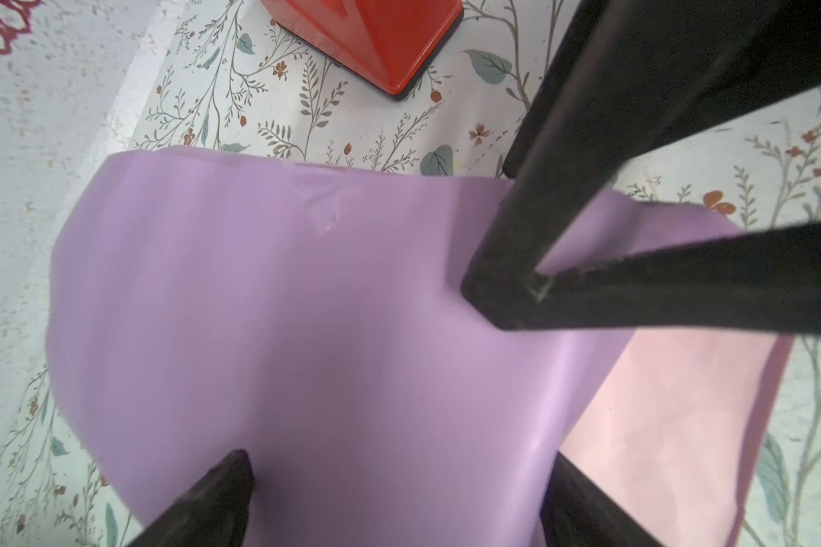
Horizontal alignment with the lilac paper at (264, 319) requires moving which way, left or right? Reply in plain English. Relative to the gripper, the lilac paper at (264, 319) is on the left.
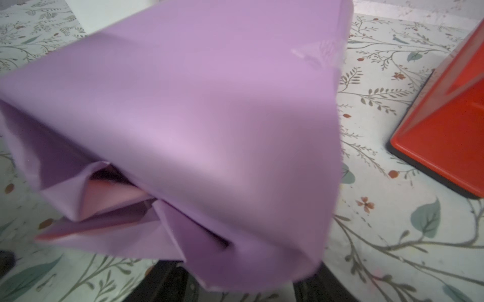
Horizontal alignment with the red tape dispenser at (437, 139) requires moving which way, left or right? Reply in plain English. Relative to the gripper, the red tape dispenser at (437, 139) is on the right.
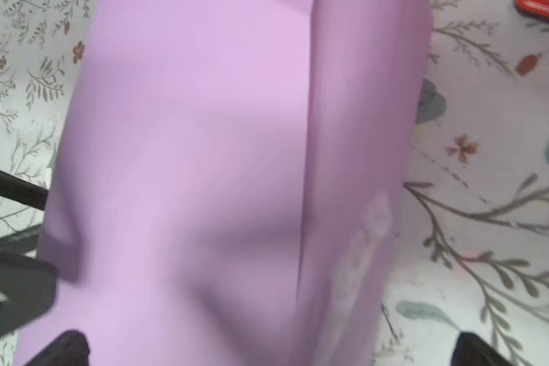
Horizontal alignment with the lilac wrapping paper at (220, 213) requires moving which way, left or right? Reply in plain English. Relative to the gripper, the lilac wrapping paper at (220, 213) is on the left.
